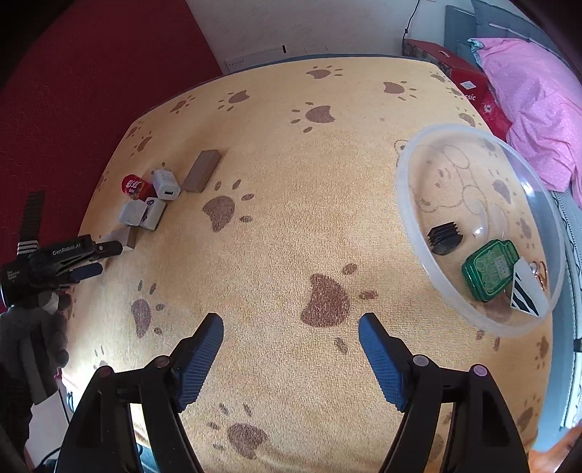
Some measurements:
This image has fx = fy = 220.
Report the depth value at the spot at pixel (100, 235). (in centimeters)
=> I'd estimate 28.4cm.
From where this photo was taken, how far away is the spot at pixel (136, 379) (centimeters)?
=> About 6.1cm from the camera.
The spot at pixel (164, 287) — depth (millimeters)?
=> The spot at pixel (164, 287) sits about 217mm away.
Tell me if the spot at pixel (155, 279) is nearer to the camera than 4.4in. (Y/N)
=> N.
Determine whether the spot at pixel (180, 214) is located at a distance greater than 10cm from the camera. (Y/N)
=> Y.
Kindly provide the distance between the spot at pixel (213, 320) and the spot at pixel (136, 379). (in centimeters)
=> About 5.0cm.
